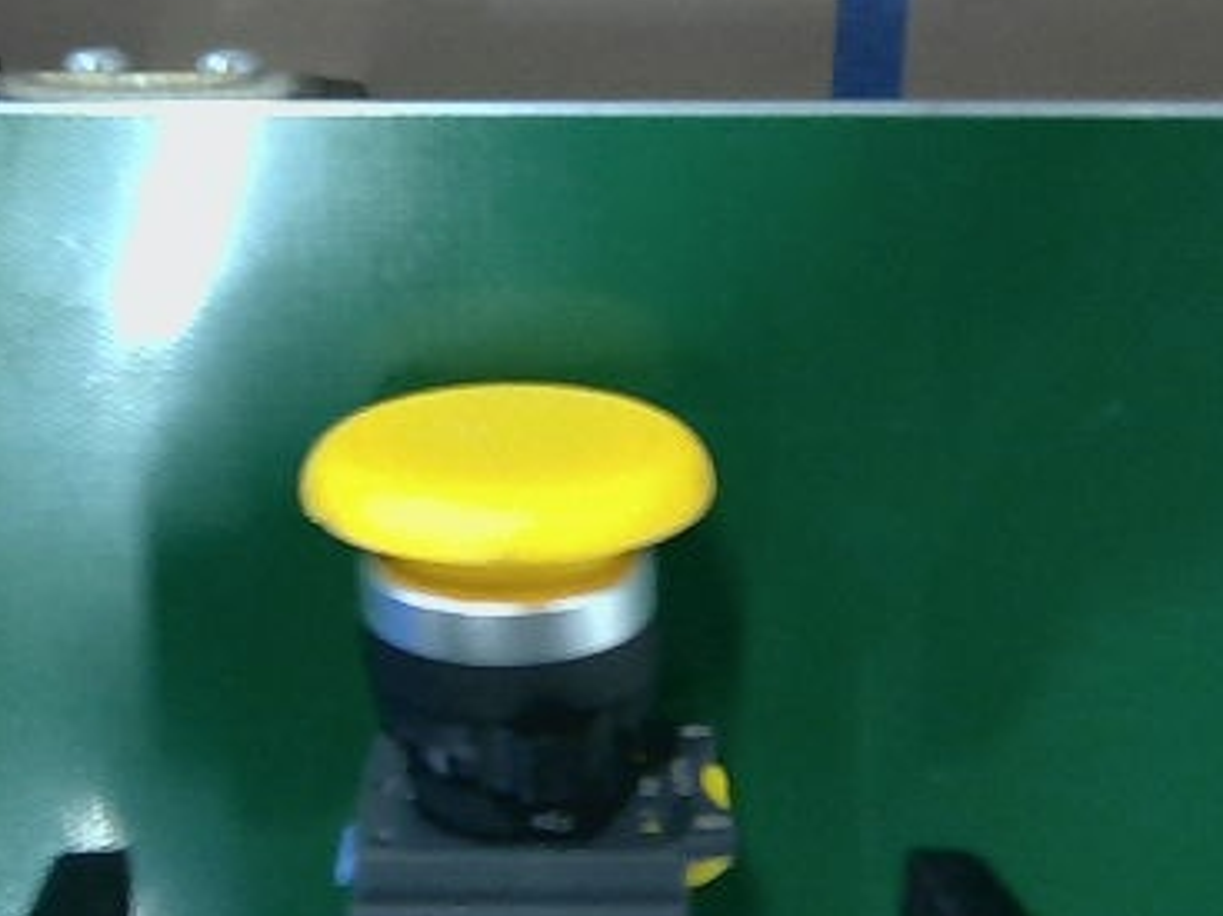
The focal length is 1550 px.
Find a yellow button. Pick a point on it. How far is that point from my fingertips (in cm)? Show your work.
Where the fingertips would meet: pixel (535, 906), depth ≈ 16.0 cm
Yellow button: pixel (484, 487), depth ≈ 14.6 cm
Ahead = object depth - fingertip depth = 14.6 - 16.0 = -1.4 cm
Right of the fingertips ≈ -0.6 cm
Down from the fingertips ≈ -4.5 cm
Distance = √(ahead² + right² + down²) = √((-1.4)² + (-0.6)² + (-4.5)²) = 4.8 cm
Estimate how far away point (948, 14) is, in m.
0.223
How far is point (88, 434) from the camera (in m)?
0.173
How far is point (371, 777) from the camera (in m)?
0.164
